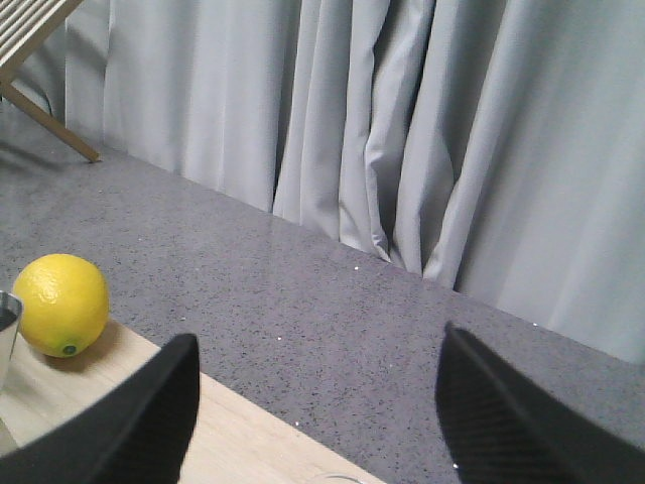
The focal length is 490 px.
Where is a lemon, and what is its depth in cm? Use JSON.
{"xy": [61, 287], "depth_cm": 35.3}
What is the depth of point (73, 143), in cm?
76.2
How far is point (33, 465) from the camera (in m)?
0.065
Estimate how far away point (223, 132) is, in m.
0.747
